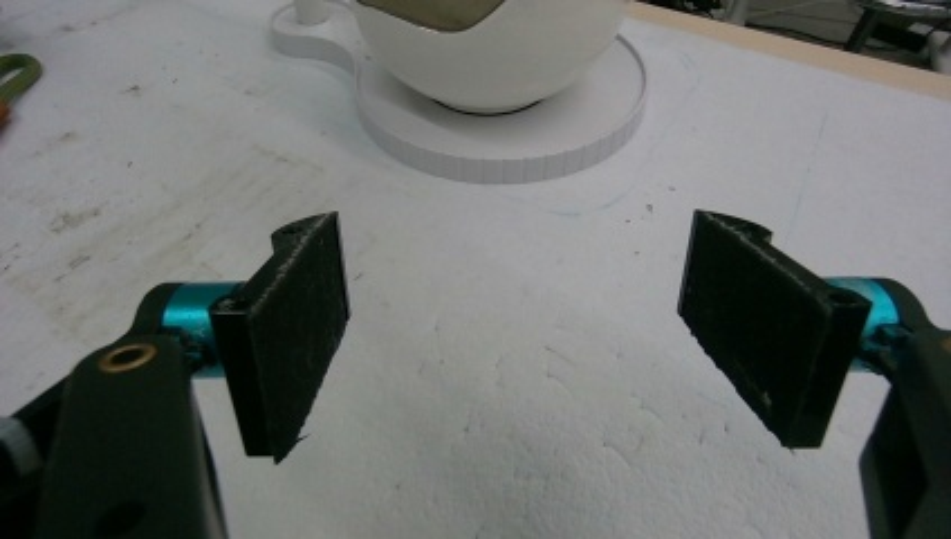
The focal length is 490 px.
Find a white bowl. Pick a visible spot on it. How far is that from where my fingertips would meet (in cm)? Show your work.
Where the fingertips would meet: pixel (513, 297), depth ~ 11.2 cm
White bowl: pixel (494, 50), depth ~ 20.1 cm
Forward = object depth - fingertip depth = 20.1 - 11.2 = 8.9 cm
Right of the fingertips ~ -0.1 cm
Down from the fingertips ~ -9.7 cm
Straight-line distance = sqrt(forward**2 + right**2 + down**2) = sqrt(8.9**2 + (-0.1)**2 + (-9.7)**2) = 13.2 cm
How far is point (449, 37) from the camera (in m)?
0.196
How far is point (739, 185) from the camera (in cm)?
23.5
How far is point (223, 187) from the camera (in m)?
0.243
